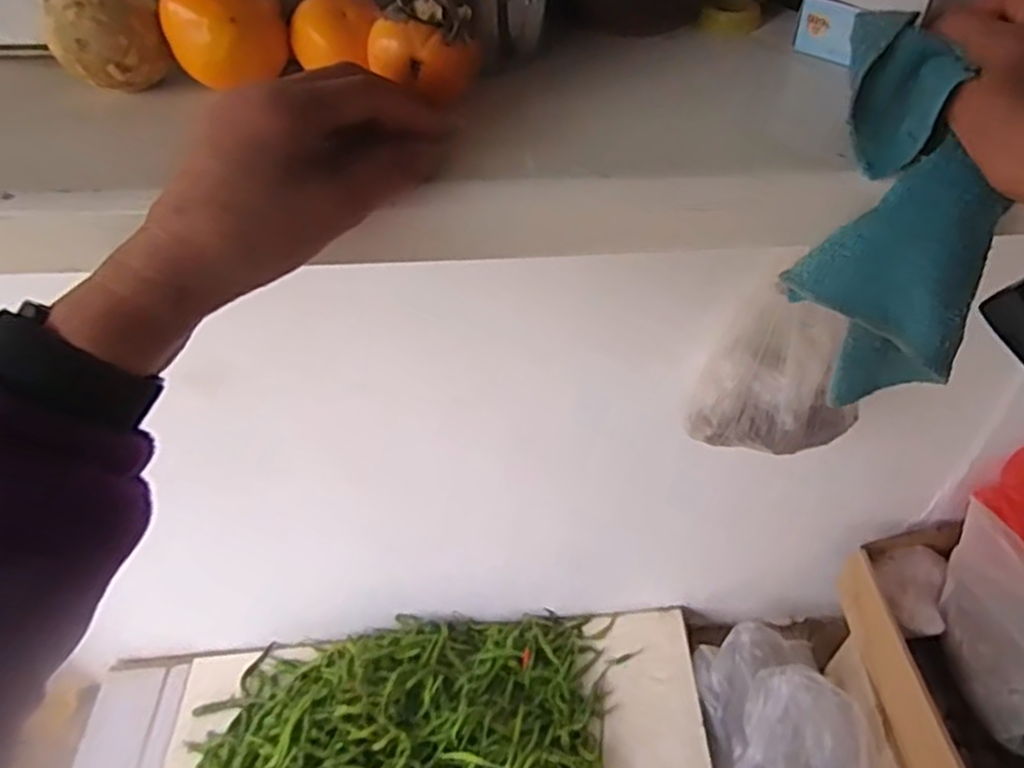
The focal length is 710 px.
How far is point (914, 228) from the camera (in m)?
0.338
